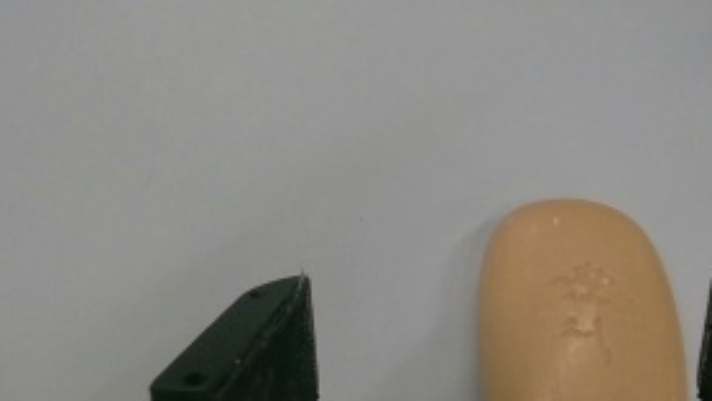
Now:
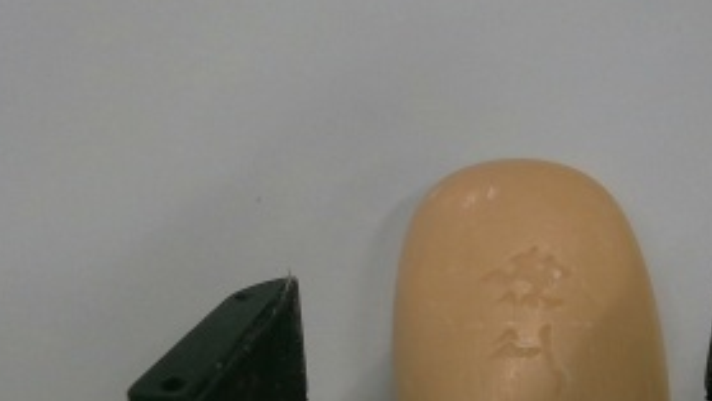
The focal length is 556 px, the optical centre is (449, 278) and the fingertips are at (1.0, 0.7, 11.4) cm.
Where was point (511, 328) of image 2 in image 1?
[572, 317]
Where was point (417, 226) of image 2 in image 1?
[497, 241]
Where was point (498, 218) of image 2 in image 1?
[561, 239]
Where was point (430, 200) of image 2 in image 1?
[505, 225]
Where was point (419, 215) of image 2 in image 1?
[497, 235]
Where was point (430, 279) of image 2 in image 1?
[509, 280]
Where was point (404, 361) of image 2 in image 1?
[489, 337]
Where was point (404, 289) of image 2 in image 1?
[487, 287]
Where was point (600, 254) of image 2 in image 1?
[637, 269]
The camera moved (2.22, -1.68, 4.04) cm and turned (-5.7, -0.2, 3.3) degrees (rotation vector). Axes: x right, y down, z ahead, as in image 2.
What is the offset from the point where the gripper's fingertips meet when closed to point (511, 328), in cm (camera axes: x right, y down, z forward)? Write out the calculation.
Match in image 1: (572, 317)
Lens distortion: small
With the camera's turn undone = (572, 317) rotated by (5.7, 0.2, -3.3) degrees = (574, 254)
Shift in y = 254 - 328 = -74 px
Pixels from centre = 254 - 278 = -24 px
Depth = (focal length × move down - pixels from centre × move ahead) / shift = (556 × (-1.68) - (-24) × 4.04) / (-74) = (-934.08 - (-96.96)) / (-74) = -837.12 / (-74) = 11.3 cm
Right of the camera = (x - centre x) × depth / focal length = (511 - 449) × 11.3 / 556 = 1.3 cm
Down from the camera = (y - centre y) × depth / focal length = (328 - 278) × 11.3 / 556 = 1.0 cm
Offset = (right, down, depth) - fingertips = (1.3, 1.0, 11.3) - (1.0, 0.7, 11.4) = (0.3, 0.3, -0.1) cm
Between the fingers? yes
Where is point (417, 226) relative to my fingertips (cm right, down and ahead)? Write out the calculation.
Match in image 1: (497, 241)
Lens distortion: small
With the camera's turn undone = (497, 241) rotated by (5.7, 0.2, -3.3) degrees = (496, 182)
Shift in x = 496 - 417 = 79 px
Pixels from centre = 496 - 449 = 47 px
Depth = (focal length × move right - pixels from centre × move ahead) / shift = (556 × 2.22 - 47 × 4.04) / 79 = (1234.32 - 189.88) / 79 = 1044.44 / 79 = 13.2 cm
Right of the camera = (x - centre x) × depth / focal length = (417 - 449) × 13.2 / 556 = -0.8 cm
Down from the camera = (y - centre y) × depth / focal length = (226 - 278) × 13.2 / 556 = -1.2 cm
Offset = (right, down, depth) - fingertips = (-0.8, -1.2, 13.2) - (1.0, 0.7, 11.4) = (-1.8, -1.9, 1.8) cm
Between the fingers? no
